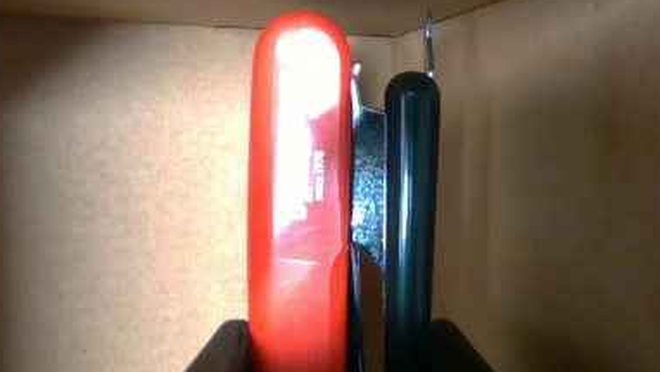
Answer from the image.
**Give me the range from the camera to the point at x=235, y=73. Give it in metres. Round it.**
approx. 0.12m

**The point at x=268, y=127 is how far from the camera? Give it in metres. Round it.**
approx. 0.08m

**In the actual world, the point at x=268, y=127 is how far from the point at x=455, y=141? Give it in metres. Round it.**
approx. 0.05m

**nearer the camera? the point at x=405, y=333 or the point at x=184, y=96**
the point at x=405, y=333

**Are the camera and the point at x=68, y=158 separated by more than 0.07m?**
yep

